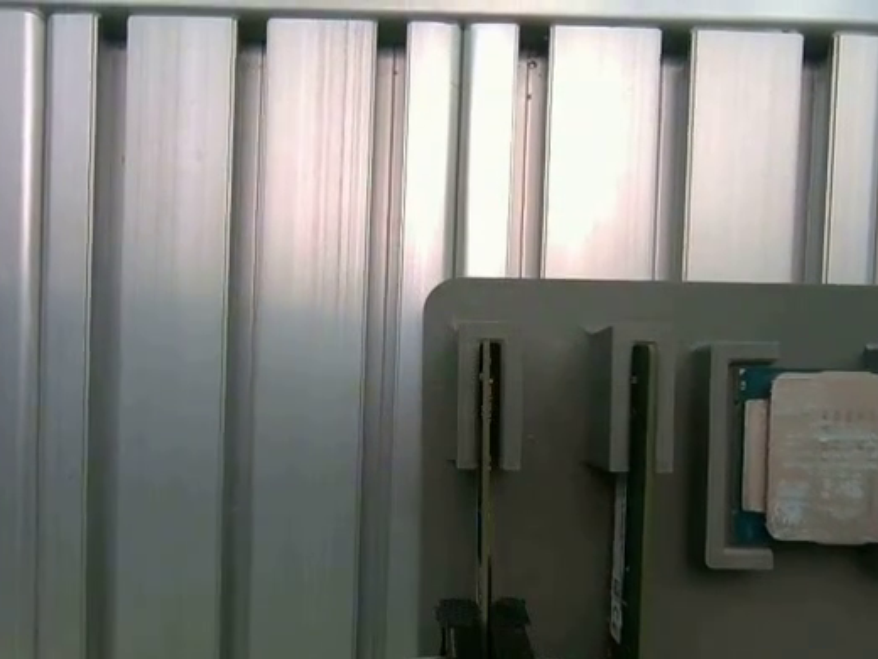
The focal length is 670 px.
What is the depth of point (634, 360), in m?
0.159
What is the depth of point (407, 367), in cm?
18.7
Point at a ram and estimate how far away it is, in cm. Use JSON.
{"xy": [485, 490], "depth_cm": 16.1}
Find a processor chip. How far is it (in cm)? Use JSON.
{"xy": [843, 455], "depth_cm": 16.6}
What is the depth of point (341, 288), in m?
0.189
